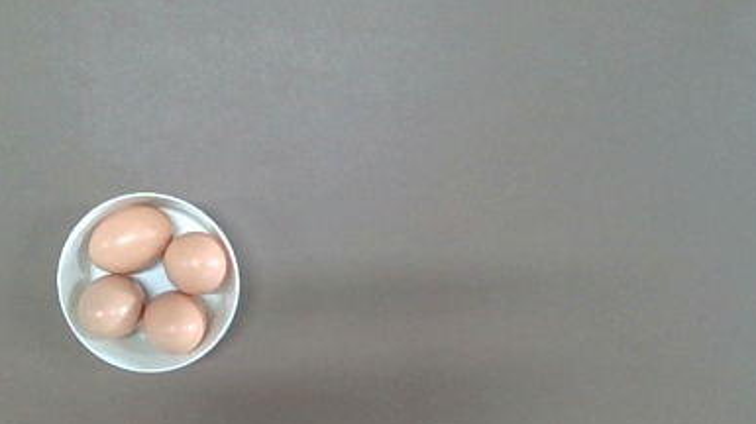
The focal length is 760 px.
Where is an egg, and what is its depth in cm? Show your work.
Position in the image: (130, 238)
Edges: (89, 256), (169, 224)
Size in the image = sqrt((169 - 89)**2 + (256 - 224)**2) = 86 px
Actual size ~ 5.7 cm
Depth = focal length * actual size / size in the image = 760 * 5.7 / 86 = 50.4 cm
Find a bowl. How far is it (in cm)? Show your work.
Position in the image: (130, 352)
Edges: (57, 282), (238, 282)
Size in the image = 238 - 57 = 181 px
Actual size ~ 12.0 cm
Depth = focal length * actual size / size in the image = 760 * 12.0 / 181 = 50.4 cm
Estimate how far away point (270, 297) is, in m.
0.55
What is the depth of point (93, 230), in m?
0.51
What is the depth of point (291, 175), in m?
0.53
